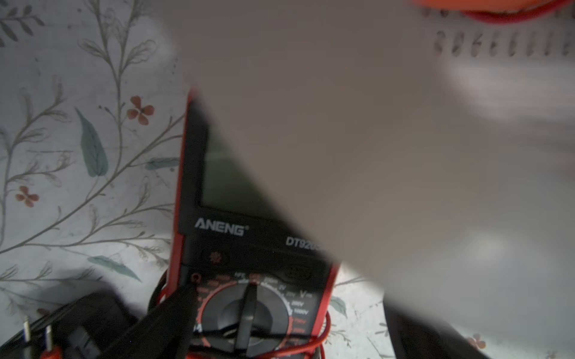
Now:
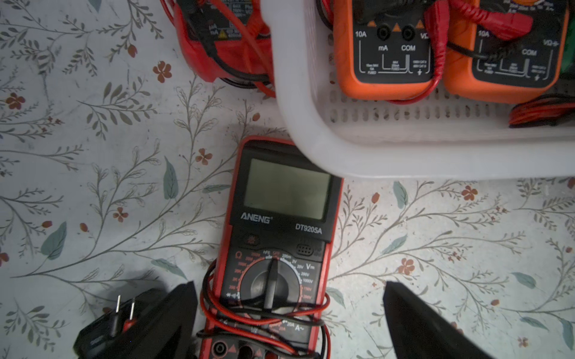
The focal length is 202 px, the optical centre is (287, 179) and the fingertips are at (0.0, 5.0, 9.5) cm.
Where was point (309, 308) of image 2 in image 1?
[301, 341]
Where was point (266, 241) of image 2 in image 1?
[240, 260]
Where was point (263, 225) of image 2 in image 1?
[233, 238]
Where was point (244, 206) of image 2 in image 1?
[202, 207]
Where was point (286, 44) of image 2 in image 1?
out of view
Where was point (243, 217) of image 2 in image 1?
[198, 224]
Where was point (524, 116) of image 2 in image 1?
out of view
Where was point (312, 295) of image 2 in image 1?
[306, 328]
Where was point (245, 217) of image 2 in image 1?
[202, 225]
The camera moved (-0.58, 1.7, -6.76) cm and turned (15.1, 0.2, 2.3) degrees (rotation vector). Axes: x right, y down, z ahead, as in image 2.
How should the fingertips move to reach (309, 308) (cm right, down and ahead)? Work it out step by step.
In image 1: (301, 341)
Lens distortion: small
Without the rotation = (301, 341) rotated by (-15.1, -0.2, -2.3) degrees = (315, 454)
Parallax in y = 454 - 308 = 146 px
Pixels from centre = 454 - 179 = 275 px
Depth = (focal length * move down - pixels from centre * move ahead) / parallax = (202 * 1.7 - 275 * (-6.76)) / 146 = (343.4 - (-1859)) / 146 = 2202.4 / 146 = 15.1 cm
Right of the camera ≈ 1.7 cm
Down from the camera ≈ 9.1 cm
From the fingertips = (right, down, depth) - fingertips = (1.7, 9.1, 15.1) - (0.0, 5.0, 9.5) = (1.7, 4.1, 5.6) cm
Is that point where the fingertips would close? no
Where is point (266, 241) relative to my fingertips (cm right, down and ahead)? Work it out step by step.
In image 1: (240, 260)
Lens distortion: small
Without the rotation = (240, 260) rotated by (-15.1, -0.2, -2.3) degrees = (237, 333)
Parallax in y = 333 - 241 = 92 px
Pixels from centre = 333 - 179 = 154 px
Depth = (focal length * move down - pixels from centre * move ahead) / parallax = (202 * 1.7 - 154 * (-6.76)) / 92 = (343.4 - (-1041.04)) / 92 = 1384.44 / 92 = 15.0 cm
Right of the camera ≈ -1.5 cm
Down from the camera ≈ 4.4 cm
From the fingertips = (right, down, depth) - fingertips = (-1.5, 4.4, 15.0) - (0.0, 5.0, 9.5) = (-1.5, -0.6, 5.5) cm
Is that point where the fingertips would close? no
